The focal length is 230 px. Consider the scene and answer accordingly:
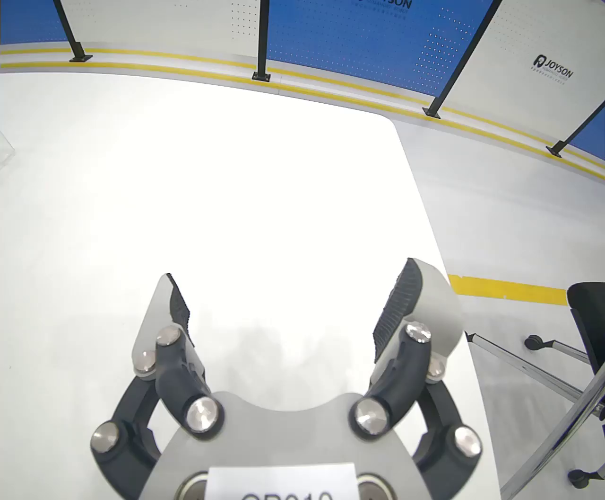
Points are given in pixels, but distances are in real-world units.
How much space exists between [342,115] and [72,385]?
0.481m

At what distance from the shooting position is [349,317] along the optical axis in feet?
0.666

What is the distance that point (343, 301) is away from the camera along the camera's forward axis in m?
0.211

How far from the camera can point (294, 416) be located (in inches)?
2.15

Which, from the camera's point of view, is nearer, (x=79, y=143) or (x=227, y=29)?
(x=79, y=143)

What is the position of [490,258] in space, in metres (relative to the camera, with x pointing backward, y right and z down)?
(-1.310, 1.125, 0.100)

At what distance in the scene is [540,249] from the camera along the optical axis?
1.414m

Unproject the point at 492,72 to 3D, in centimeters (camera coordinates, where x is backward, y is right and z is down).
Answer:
(-169.7, 155.4, -136.7)

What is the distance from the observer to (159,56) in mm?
1730

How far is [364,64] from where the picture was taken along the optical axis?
5.761ft

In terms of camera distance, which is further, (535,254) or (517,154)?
(517,154)

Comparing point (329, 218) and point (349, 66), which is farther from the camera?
point (349, 66)

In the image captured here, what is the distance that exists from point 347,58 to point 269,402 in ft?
7.331

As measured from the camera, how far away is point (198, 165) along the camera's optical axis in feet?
0.931

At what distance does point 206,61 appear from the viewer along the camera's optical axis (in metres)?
1.776

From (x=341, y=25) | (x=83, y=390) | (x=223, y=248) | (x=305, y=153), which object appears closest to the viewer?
(x=83, y=390)

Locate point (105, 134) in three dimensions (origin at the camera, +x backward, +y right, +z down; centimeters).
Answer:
(-29.2, -26.3, -14.5)

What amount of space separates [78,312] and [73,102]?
0.360 meters

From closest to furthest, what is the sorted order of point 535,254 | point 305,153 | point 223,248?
point 223,248, point 305,153, point 535,254

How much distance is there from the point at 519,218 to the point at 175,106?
207.8 centimetres

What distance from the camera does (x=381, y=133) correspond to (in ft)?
1.304

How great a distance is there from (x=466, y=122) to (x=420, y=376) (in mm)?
2586

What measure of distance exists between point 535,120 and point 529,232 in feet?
4.422
